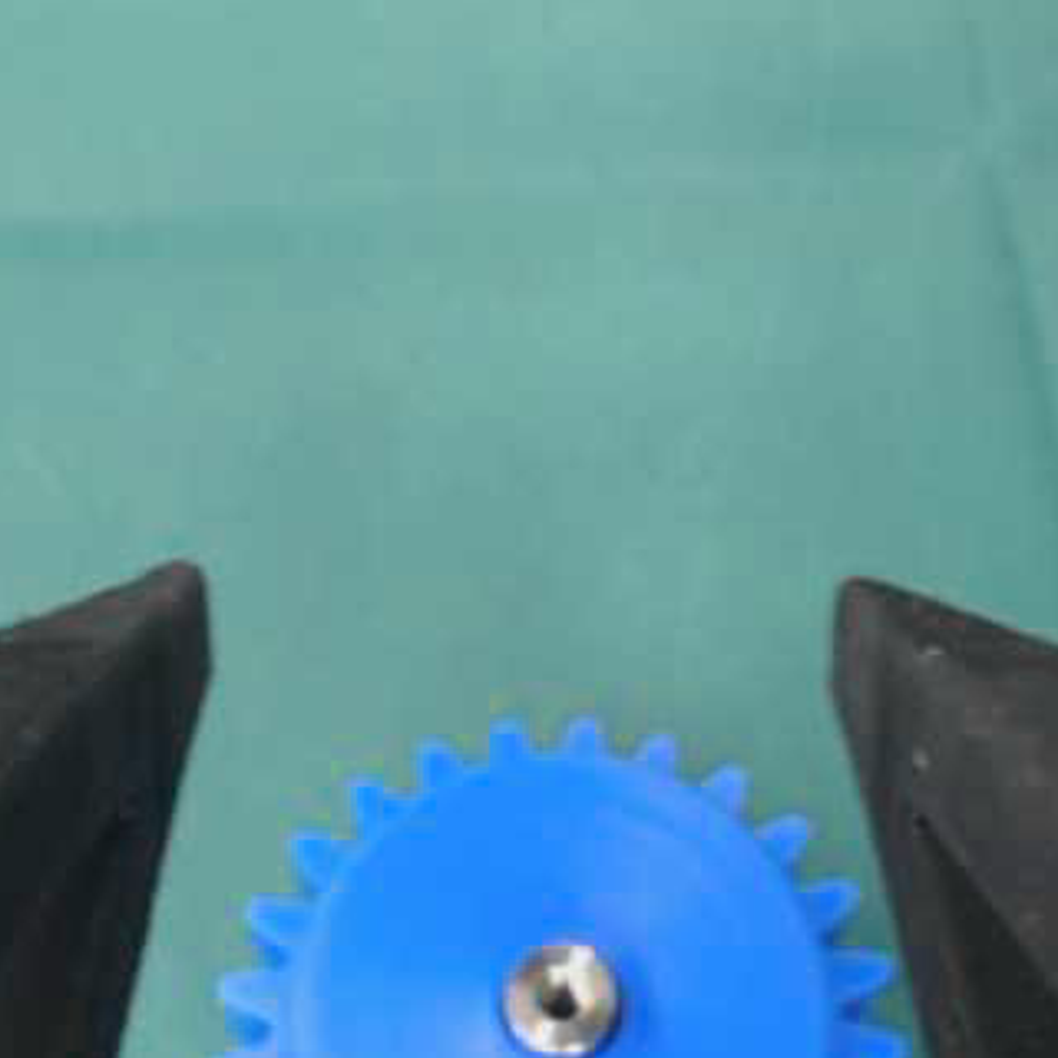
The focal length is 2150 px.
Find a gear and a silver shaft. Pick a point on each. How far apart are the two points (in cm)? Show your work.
Gear: at (411, 1053), depth ≈ 23.1 cm
Silver shaft: at (563, 996), depth ≈ 23.2 cm
Gap across the image ≈ 1.7 cm
Depth gap = 23.2 − 23.1 = 0.1 cm
Distance = √(gap across the image² + depth gap²) = √(1.7² + 0.1²) = 1.7 cm
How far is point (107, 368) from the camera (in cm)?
32.2
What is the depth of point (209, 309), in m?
0.33
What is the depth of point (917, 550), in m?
0.31
